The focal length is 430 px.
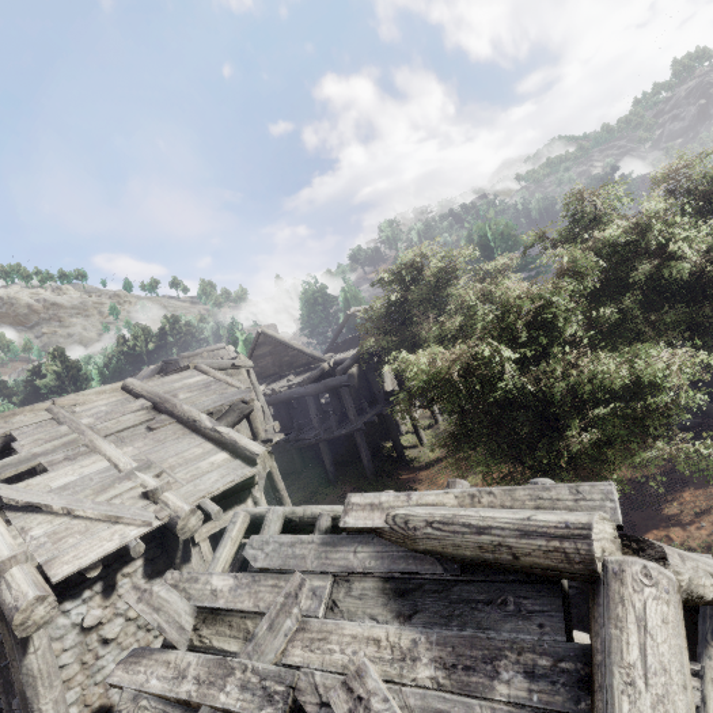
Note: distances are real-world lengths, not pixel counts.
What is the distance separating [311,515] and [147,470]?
561cm

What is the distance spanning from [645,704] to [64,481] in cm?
990

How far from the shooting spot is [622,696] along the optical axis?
2.37 meters

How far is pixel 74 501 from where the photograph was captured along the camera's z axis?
8.01 metres

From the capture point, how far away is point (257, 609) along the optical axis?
4252mm

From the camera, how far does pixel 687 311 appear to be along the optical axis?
10.9 meters

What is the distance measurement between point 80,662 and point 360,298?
38.6m

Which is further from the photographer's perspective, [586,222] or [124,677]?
[586,222]

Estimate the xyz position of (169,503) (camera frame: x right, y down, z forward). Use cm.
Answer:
(-360, 281, 816)

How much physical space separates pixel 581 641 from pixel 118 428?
34.1 feet

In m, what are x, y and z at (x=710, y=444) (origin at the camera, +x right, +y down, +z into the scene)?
(5.94, 1.49, 7.62)

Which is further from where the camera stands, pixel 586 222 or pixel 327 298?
pixel 327 298

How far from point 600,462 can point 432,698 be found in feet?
22.0

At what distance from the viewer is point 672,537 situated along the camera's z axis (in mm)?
11083

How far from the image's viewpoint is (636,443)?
8.07 m

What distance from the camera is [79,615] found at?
7049 mm

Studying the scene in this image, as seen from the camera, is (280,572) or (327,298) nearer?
(280,572)

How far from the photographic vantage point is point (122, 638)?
7414mm

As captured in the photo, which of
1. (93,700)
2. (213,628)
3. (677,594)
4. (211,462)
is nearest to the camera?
(677,594)

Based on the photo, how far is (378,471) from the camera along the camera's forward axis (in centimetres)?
2102

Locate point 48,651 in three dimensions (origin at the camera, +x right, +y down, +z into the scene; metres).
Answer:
(-4.78, 4.57, 6.55)

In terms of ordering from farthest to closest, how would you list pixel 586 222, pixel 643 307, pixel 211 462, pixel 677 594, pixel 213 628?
pixel 586 222 > pixel 643 307 > pixel 211 462 > pixel 213 628 > pixel 677 594

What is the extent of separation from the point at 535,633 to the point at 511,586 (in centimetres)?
35
